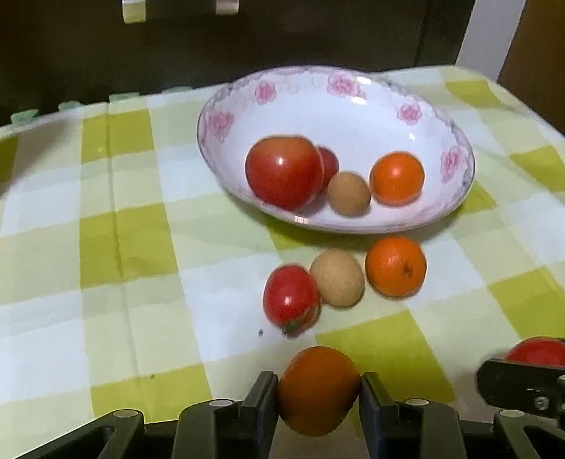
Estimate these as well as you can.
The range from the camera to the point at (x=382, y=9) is 36.0 cm.
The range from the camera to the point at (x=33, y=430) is 16.0 cm.
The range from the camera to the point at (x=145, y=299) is 21.8 cm.
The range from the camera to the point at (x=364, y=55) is 39.1 cm.
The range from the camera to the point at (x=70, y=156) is 29.5 cm.
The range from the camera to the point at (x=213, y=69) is 36.7 cm.
